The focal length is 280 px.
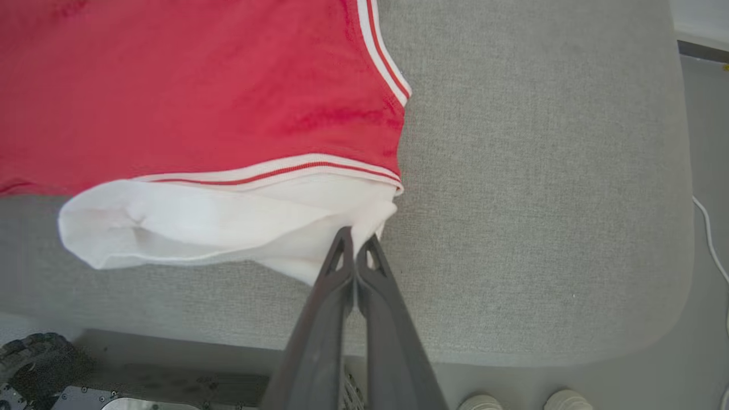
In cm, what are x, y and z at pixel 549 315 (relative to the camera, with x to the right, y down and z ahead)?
(14.3, 6.9, 21.4)

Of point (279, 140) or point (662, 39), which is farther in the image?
point (662, 39)

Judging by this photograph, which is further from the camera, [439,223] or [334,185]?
[439,223]

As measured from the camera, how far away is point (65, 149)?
0.189m

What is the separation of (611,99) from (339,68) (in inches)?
8.79

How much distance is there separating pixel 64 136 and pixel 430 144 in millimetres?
263

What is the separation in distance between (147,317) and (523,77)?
339mm

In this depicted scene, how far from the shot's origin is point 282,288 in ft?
0.673

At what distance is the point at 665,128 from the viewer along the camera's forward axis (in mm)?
227

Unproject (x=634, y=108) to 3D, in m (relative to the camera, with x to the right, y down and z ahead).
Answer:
(0.226, -0.099, 0.225)

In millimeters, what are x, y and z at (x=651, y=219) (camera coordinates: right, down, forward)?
(235, -5, 220)

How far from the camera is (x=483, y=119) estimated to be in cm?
21.0

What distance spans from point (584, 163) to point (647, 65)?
0.392 feet

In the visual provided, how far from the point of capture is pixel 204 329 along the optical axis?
0.204 metres

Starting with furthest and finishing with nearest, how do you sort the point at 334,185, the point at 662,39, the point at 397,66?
the point at 662,39 → the point at 397,66 → the point at 334,185

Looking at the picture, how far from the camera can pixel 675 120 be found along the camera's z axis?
0.752 feet

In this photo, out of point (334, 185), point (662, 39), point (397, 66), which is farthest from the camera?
point (662, 39)

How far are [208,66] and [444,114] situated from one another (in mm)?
172

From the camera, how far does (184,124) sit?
0.192m

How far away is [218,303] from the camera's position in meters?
0.204

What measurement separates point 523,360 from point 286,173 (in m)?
0.225

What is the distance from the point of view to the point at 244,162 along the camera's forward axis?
0.623ft

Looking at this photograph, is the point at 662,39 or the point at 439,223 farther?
the point at 662,39
